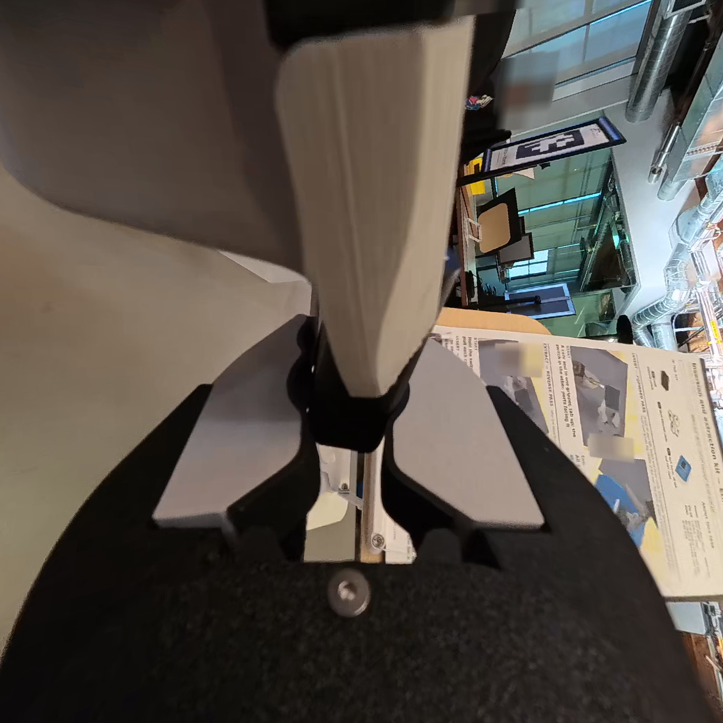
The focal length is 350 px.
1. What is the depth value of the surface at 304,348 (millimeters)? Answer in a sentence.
In this image, the depth of the surface at 304,348 is roughly 106 millimeters.
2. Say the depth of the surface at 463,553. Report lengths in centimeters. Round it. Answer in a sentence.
The camera sees the surface at 463,553 at a depth of 7 centimeters.
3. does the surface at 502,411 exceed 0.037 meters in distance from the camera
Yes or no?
yes
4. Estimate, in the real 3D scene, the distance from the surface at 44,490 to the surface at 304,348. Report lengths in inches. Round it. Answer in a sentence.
The vector from the surface at 44,490 to the surface at 304,348 has a length of 9 inches.
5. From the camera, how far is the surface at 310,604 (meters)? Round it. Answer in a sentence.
From the lens, the surface at 310,604 is about 0.05 meters away.
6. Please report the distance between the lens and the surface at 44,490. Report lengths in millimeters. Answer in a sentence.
The range from the camera to the surface at 44,490 is 213 millimeters.
